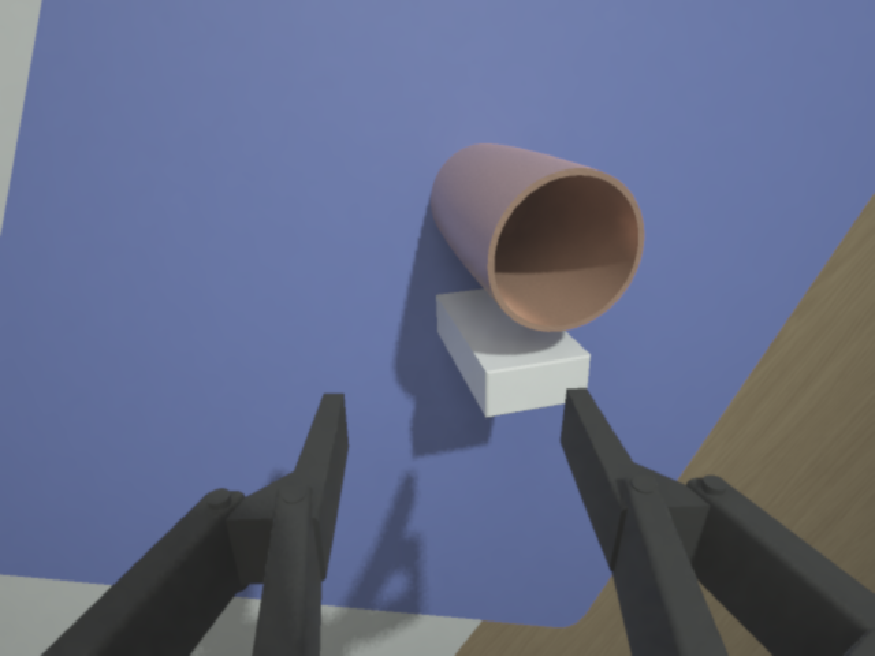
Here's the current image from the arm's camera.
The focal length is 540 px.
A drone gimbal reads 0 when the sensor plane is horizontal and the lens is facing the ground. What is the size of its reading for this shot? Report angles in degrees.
about 29 degrees
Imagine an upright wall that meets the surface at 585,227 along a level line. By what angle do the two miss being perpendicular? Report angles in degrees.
about 89 degrees
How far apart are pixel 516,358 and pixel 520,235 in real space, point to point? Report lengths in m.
about 0.075 m
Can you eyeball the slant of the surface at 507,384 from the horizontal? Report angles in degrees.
about 0 degrees
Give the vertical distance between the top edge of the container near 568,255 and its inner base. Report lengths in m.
about 0.089 m
